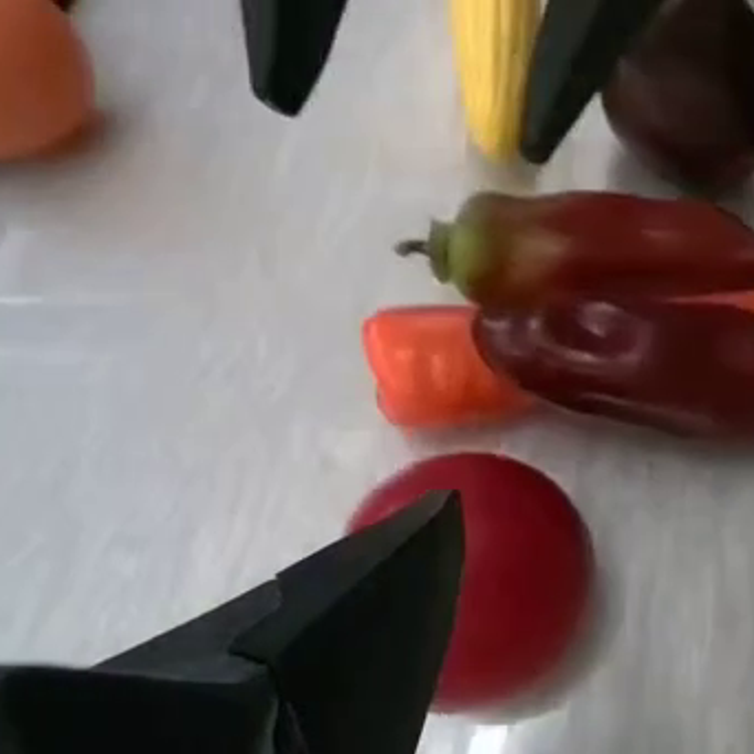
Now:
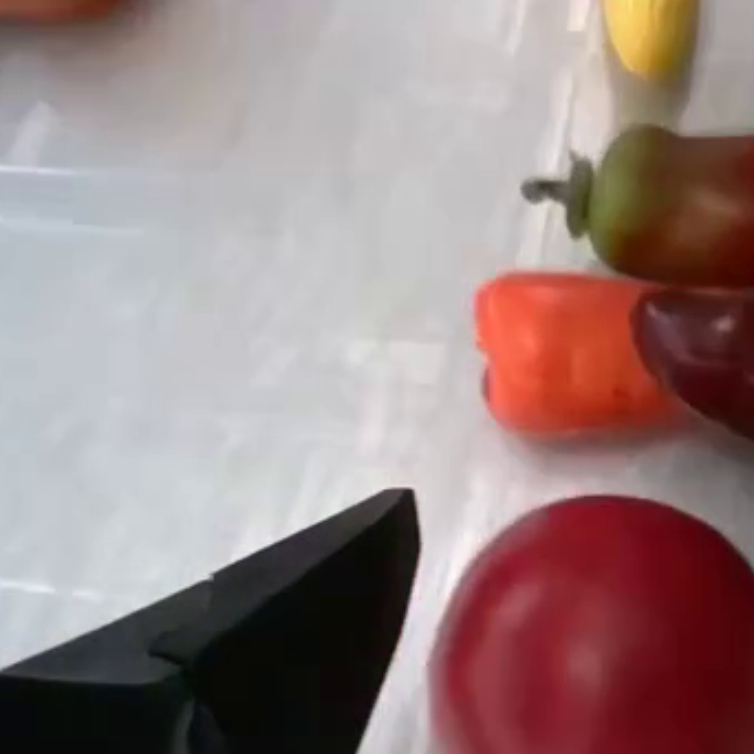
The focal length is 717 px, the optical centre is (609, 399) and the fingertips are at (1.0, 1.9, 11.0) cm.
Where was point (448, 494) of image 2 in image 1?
[359, 483]
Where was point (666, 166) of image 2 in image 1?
[501, 221]
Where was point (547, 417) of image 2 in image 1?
[423, 412]
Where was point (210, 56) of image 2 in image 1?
[161, 175]
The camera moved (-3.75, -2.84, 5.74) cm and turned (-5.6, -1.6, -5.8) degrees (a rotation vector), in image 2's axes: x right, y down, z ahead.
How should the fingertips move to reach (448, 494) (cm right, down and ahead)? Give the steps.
Same point in image 1: (359, 483)
Lens distortion: small
Corrected for the turn = (359, 483) rotated by (5.6, 1.6, 5.8) degrees = (379, 388)
Parallax in y = 388 - 494 = -106 px
Pixels from centre = 388 - 399 = -11 px
Depth = (focal length * move down - pixels from centre * move ahead) / parallax = (717 * (-2.84) - (-11) * 5.74) / (-106) = (-2036.28 - (-63.14)) / (-106) = -1973.14 / (-106) = 18.6 cm
Right of the camera = (x - centre x) * depth / focal length = (448 - 609) * 18.6 / 717 = -4.2 cm
Down from the camera = (y - centre y) * depth / focal length = (494 - 399) * 18.6 / 717 = 2.5 cm
From the fingertips = (right, down, depth) - fingertips = (-4.2, 2.5, 18.6) - (1.0, 1.9, 11.0) = (-5.2, 0.6, 7.6) cm
Would closing now pinch that exact spot? no
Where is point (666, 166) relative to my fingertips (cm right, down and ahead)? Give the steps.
Same point in image 1: (501, 221)
Lens distortion: small
Corrected for the turn = (501, 221) rotated by (5.6, 1.6, 5.8) degrees = (541, 136)
Parallax in x = 541 - 666 = -125 px
Pixels from centre = 541 - 609 = -68 px
Depth = (focal length * move right - pixels from centre * move ahead) / parallax = (717 * (-3.75) - (-68) * 5.74) / (-125) = (-2688.75 - (-390.32)) / (-125) = -2298.43 / (-125) = 18.4 cm
Right of the camera = (x - centre x) * depth / focal length = (666 - 609) * 18.4 / 717 = 1.5 cm
Down from the camera = (y - centre y) * depth / focal length = (166 - 399) * 18.4 / 717 = -6.0 cm
From the fingertips = (right, down, depth) - fingertips = (1.5, -6.0, 18.4) - (1.0, 1.9, 11.0) = (0.5, -7.9, 7.4) cm
Would closing now pinch that exact spot? no
